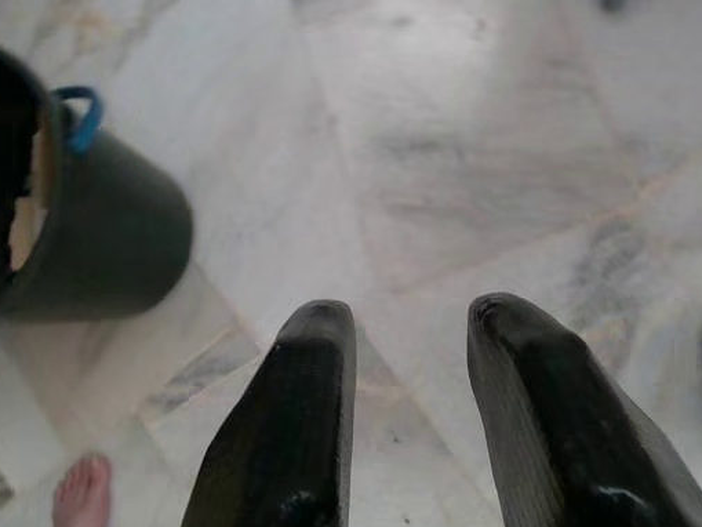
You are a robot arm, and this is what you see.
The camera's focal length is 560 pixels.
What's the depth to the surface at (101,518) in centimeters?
75.1
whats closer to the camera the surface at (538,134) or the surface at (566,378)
surface at (566,378)
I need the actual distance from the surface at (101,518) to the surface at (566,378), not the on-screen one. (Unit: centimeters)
84.2
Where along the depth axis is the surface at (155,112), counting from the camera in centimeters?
81.9
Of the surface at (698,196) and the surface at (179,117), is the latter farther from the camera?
Yep.
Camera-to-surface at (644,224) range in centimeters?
62.2
